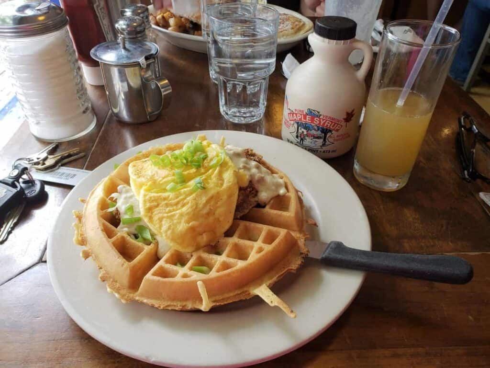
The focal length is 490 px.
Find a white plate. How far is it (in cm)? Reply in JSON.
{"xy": [201, 42], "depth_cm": 70.9}
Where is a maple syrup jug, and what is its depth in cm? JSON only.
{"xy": [327, 90], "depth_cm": 46.8}
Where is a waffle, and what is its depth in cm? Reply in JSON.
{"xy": [225, 258], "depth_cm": 37.8}
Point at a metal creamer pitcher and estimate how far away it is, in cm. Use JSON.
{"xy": [132, 74], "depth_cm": 54.5}
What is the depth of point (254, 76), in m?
0.603
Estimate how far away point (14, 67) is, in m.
0.508
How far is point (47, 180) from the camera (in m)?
0.487
